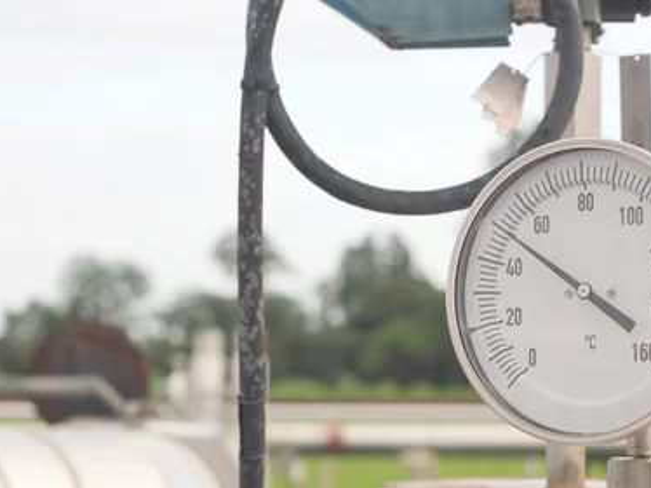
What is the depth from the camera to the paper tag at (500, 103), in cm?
229.7
